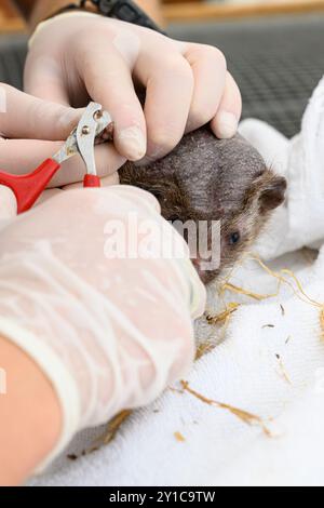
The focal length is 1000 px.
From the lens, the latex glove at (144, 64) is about 60.1 centimetres away.
